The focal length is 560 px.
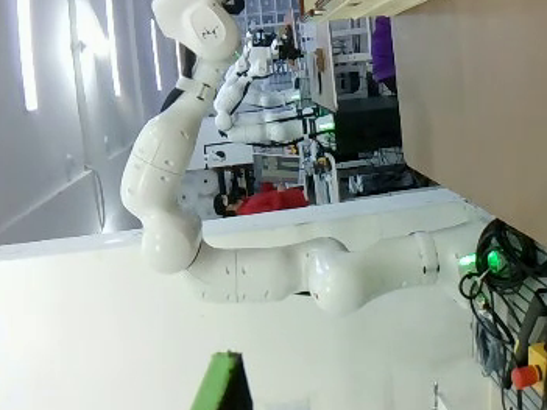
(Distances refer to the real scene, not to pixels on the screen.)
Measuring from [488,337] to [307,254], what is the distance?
0.447 meters

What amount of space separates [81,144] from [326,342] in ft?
8.448

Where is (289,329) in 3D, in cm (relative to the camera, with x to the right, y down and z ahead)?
(5.3, 48.0, 213.8)

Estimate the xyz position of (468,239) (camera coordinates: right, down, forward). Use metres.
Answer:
(0.398, 0.073, 1.108)

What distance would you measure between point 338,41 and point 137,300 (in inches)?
96.36

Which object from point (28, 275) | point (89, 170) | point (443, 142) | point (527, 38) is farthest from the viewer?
point (89, 170)

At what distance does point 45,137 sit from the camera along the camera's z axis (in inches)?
132.47

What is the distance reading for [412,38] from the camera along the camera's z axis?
3.556 ft

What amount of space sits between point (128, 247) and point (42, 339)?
0.557 metres

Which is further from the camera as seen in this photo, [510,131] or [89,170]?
[89,170]

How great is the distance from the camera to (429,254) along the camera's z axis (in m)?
1.092

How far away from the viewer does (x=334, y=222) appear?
84.09 inches

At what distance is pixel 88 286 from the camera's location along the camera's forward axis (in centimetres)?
205.8

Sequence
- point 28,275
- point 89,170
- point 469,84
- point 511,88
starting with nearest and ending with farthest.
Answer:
point 511,88, point 469,84, point 28,275, point 89,170

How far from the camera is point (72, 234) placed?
3.570m

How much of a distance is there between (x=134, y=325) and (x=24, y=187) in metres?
1.392

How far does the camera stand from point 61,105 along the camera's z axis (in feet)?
11.917

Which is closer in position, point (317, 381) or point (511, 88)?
point (511, 88)

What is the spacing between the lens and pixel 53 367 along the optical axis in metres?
2.133

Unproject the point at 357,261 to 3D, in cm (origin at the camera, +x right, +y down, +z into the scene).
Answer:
(16.2, 11.0, 108.5)

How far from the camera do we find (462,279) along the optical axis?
1076 mm

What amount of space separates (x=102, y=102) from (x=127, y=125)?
58.0 centimetres

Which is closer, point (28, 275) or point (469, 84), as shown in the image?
point (469, 84)
